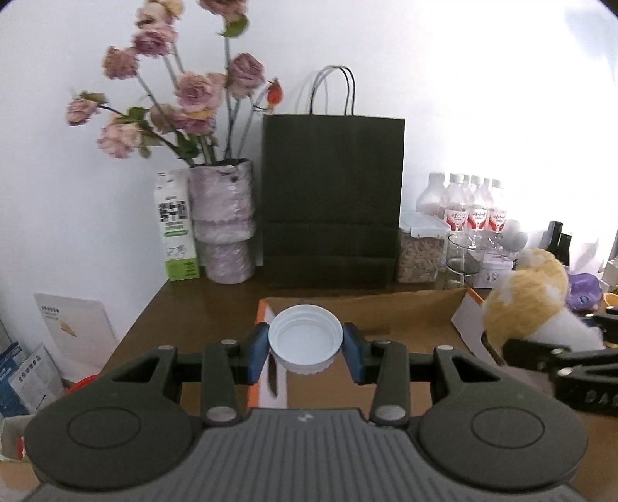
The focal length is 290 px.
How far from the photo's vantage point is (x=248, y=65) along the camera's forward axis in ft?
1.166

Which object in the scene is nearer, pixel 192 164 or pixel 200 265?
pixel 192 164

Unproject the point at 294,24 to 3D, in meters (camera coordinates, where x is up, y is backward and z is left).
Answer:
(0.491, -0.458, 0.025)

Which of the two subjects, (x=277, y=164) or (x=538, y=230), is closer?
(x=277, y=164)

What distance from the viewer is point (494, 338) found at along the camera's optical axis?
16.3 cm

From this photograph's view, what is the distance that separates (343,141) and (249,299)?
0.334 meters

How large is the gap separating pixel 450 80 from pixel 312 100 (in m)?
0.324

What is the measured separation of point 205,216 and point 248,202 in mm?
86

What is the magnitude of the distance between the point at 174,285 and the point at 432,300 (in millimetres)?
504

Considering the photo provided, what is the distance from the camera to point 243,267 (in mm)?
581

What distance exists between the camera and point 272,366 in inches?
12.67

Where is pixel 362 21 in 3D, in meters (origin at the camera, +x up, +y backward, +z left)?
(0.504, -0.449, -0.119)

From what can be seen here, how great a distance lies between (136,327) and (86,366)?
840 mm

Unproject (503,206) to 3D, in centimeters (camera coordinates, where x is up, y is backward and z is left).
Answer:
(12.8, -57.2, -47.5)

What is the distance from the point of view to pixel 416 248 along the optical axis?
542 millimetres

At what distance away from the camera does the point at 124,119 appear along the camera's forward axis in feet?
1.163

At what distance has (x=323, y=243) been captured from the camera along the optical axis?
1.768ft

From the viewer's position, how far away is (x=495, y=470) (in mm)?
34

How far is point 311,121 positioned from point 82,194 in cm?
65.3

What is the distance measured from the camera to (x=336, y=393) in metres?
0.329

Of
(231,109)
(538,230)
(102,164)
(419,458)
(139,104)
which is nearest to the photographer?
(419,458)

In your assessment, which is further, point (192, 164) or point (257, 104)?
point (192, 164)

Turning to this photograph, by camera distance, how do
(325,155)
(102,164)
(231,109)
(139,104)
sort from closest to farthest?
(231,109)
(325,155)
(139,104)
(102,164)
